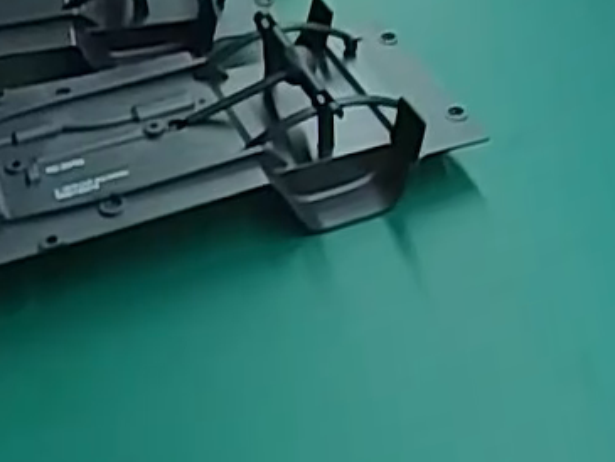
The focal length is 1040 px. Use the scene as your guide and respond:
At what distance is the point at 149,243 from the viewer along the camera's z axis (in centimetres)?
26.4

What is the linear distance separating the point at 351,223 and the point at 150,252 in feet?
0.187

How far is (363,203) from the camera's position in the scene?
289mm

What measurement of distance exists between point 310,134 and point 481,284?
0.063m

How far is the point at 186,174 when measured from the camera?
276 millimetres

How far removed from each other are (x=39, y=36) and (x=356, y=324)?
131mm

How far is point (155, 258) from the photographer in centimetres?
26.4

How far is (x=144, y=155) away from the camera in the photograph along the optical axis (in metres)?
0.281

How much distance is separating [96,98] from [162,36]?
45mm

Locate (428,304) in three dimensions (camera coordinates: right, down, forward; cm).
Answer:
(3.4, 2.0, 29.0)

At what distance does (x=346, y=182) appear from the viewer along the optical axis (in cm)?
29.3

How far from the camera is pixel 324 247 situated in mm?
285

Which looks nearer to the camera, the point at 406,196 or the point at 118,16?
the point at 406,196

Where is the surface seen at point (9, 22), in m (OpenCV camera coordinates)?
(-0.091, -0.064, 0.317)

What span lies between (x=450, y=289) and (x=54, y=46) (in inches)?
5.51

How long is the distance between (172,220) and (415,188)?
0.224 feet

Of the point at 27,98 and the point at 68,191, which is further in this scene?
the point at 27,98

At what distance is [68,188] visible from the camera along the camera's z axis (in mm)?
271

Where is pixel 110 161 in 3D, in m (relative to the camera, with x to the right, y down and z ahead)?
(-0.053, -0.019, 0.279)

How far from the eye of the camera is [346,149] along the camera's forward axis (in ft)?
0.947

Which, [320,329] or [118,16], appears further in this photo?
[118,16]
